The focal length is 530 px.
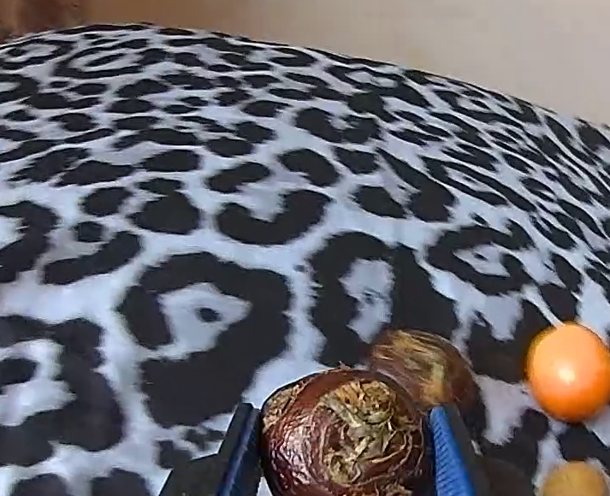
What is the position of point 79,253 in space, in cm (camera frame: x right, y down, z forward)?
(-9.7, 0.1, 21.2)

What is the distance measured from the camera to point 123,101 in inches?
12.96

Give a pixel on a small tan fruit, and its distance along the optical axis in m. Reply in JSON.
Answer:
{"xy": [576, 488], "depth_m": 0.147}

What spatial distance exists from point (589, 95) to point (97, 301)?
3.714 ft

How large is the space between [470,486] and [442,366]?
92 millimetres

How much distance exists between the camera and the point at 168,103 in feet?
1.090

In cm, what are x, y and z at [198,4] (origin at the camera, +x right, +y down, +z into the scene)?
(-23.4, -52.0, 102.7)

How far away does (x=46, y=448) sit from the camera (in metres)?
0.148

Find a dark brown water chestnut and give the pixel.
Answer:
[346, 454]

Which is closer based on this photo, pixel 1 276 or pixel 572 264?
pixel 1 276

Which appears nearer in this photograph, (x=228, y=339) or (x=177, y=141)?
(x=228, y=339)

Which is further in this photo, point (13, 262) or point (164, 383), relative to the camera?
point (13, 262)

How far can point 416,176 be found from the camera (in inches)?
12.26

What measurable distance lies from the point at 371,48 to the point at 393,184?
83.4cm

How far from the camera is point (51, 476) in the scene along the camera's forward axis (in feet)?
0.463

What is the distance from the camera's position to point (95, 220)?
0.750 feet

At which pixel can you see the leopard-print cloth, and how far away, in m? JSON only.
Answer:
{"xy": [10, 317], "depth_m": 0.181}

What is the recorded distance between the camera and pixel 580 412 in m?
0.182

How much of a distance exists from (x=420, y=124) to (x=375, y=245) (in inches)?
6.38

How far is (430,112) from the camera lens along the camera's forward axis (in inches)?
15.33
